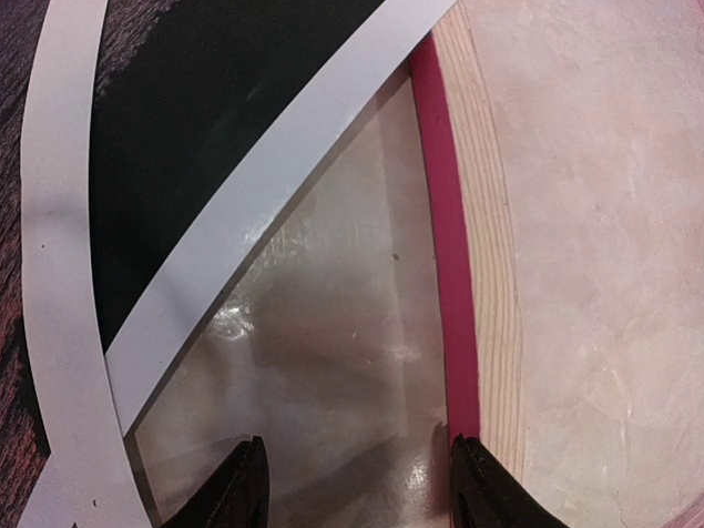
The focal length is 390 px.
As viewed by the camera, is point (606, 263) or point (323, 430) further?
point (606, 263)

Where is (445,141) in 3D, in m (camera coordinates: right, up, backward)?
(0.025, 0.033, -0.101)

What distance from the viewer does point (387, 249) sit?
0.358 feet

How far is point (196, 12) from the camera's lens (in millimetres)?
94

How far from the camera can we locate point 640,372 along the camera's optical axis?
12.9cm

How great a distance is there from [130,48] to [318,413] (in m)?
0.12

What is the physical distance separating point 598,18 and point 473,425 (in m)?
0.20

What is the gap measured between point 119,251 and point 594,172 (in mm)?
163

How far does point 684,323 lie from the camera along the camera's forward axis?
13.9 cm

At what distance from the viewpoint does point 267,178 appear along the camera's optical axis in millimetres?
94

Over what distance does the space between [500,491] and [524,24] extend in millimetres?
164

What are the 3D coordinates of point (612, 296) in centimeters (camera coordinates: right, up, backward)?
(10.0, -1.2, -12.7)

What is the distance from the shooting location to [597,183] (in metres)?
0.13

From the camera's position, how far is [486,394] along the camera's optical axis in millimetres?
92

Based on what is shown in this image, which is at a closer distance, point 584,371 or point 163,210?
point 163,210

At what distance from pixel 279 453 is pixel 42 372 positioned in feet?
0.23

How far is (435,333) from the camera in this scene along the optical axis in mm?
110

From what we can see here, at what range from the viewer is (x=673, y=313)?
137mm

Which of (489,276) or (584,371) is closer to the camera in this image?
(489,276)

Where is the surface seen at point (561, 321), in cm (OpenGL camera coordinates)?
(7.2, -2.0, -12.0)
